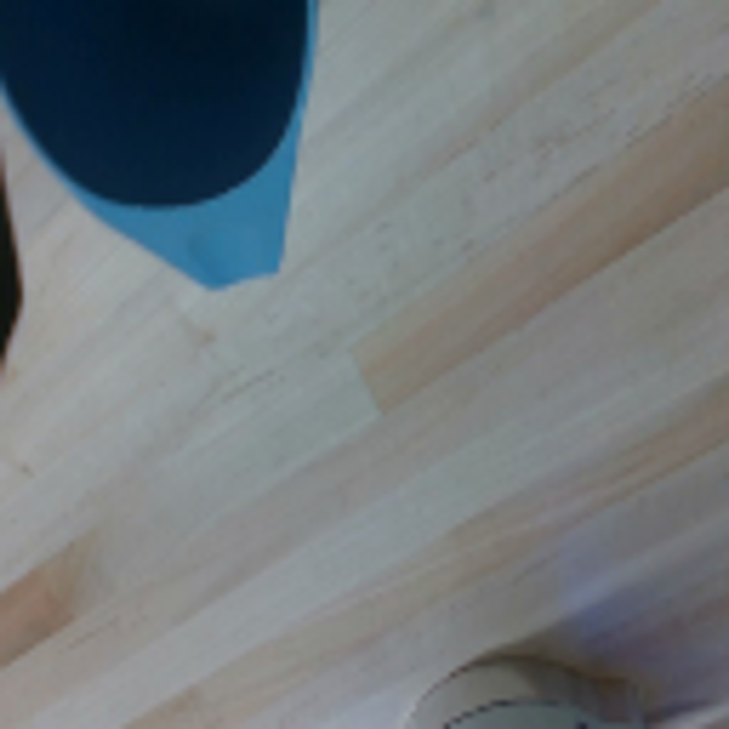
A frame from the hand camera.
<question>Range to the point at (54, 378)? Use a full sentence.</question>
<answer>The z-distance from the camera to the point at (54, 378) is 319mm.</answer>
<question>Work out how far the point at (37, 646) is from the camera's viewpoint. Use a full sentence.</question>
<answer>In camera coordinates, the point at (37, 646) has a depth of 404mm.</answer>
<question>How far is the point at (276, 504) from where the picture was taken? Use a full sentence.</question>
<answer>From the viewpoint of this photo, the point at (276, 504) is 357mm away.</answer>
